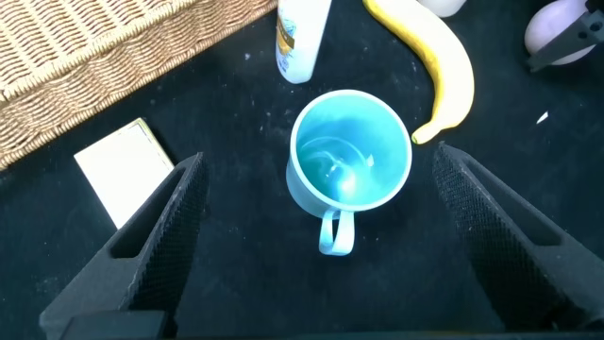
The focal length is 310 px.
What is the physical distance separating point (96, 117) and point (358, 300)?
28.1 cm

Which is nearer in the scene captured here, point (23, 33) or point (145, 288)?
point (145, 288)

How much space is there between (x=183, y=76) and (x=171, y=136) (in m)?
0.063

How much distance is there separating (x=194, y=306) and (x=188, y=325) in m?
0.014

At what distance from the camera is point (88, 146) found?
26.8 cm

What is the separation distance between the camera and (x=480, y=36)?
1.114 feet

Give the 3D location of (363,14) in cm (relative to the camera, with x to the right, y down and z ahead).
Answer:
(7.4, -16.8, 33.0)

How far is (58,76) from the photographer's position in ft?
0.723

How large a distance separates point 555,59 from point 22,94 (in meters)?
0.461

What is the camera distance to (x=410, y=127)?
0.990 ft

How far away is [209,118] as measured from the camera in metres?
0.286

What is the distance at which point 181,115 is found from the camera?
0.933ft

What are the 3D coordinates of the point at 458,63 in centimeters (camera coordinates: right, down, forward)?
(15.6, -10.1, 29.0)

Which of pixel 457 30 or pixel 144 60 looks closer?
pixel 144 60

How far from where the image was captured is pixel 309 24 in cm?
22.7

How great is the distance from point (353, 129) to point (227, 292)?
164 mm

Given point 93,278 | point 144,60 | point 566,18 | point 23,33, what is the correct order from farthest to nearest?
point 566,18 → point 144,60 → point 23,33 → point 93,278

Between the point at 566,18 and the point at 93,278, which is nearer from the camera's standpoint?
the point at 93,278

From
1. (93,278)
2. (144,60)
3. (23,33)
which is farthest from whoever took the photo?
(144,60)

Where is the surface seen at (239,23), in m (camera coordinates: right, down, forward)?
(-0.057, -0.147, 0.306)

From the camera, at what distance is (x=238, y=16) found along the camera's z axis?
0.298m

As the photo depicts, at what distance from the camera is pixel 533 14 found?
0.356 meters

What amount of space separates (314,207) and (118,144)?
0.173 meters
